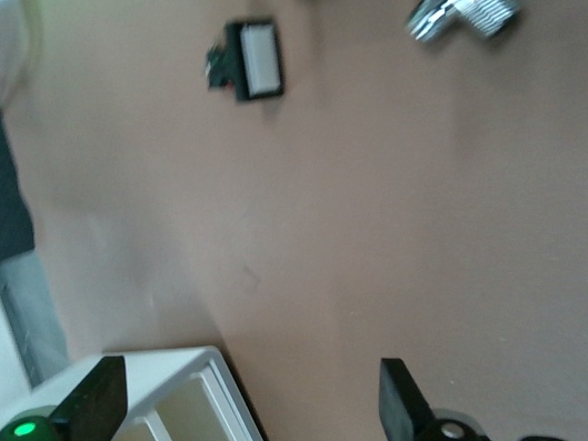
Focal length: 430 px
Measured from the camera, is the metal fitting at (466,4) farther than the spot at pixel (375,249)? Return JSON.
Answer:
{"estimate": false}
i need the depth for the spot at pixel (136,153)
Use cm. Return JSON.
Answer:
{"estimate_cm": 43}
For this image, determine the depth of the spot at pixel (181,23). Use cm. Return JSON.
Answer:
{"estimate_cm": 33}
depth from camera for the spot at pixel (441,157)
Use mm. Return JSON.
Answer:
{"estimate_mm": 241}
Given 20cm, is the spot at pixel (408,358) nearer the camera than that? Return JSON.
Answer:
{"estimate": false}
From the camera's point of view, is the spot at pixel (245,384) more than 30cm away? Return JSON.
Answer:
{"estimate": true}
